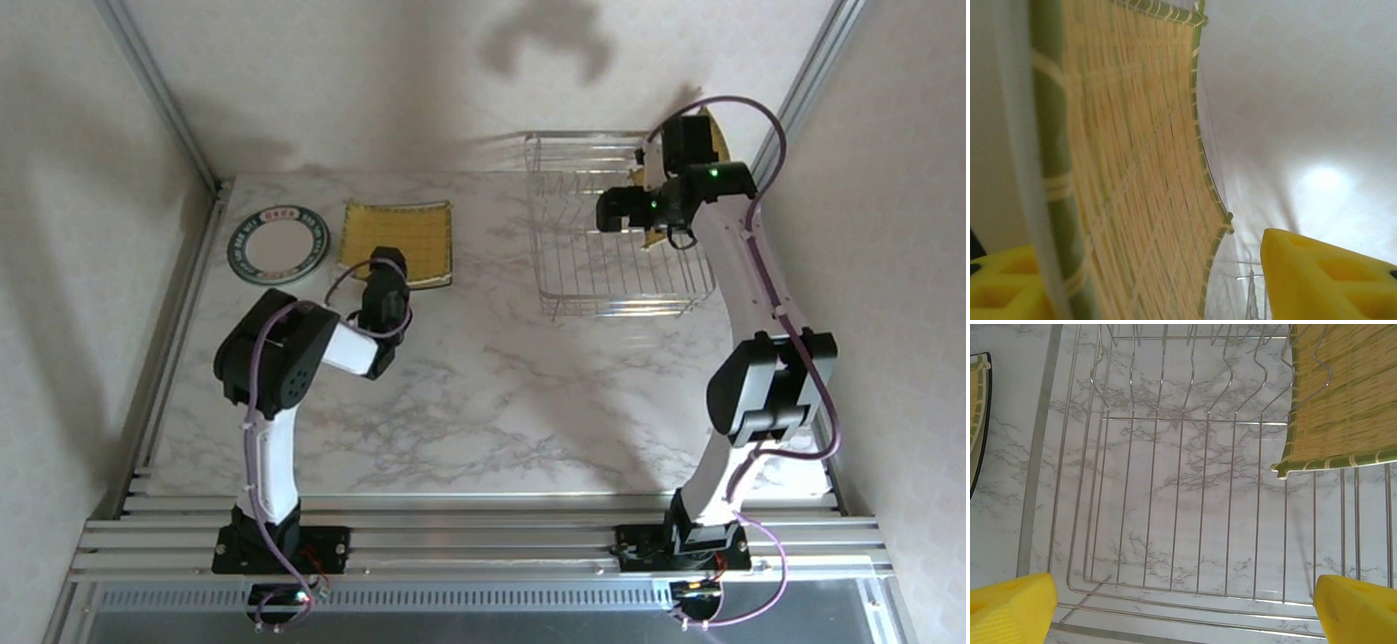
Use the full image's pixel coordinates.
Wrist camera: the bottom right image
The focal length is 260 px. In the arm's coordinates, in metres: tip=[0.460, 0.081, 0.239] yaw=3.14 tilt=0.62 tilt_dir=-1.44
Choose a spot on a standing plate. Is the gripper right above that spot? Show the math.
Standing plate: at (1344, 384)
Where the gripper would land: (1204, 550)
Error right in the picture ≈ 0.135 m
Error up in the picture ≈ 0.156 m
Picture right, in the arm's axes = (cos(yaw), sin(yaw)) = (cos(3.14), sin(3.14)) = (-1.000, 0.002)
Picture up, in the arm's axes = (-sin(yaw), cos(yaw)) = (-0.002, -1.000)
Move = error right × picture right + error up × picture up = 0.135 × (-1.000, 0.002) + 0.156 × (-0.002, -1.000) = (-0.135, -0.156) m
New position = tip + move = (0.460, 0.081) + (-0.135, -0.156) = (0.325, -0.075) m
Distance to move = √((-0.135)² + (-0.156)²) = 0.206 m
Lined up (within 0.02 m)? 0.206 ≥ 0.02, so no
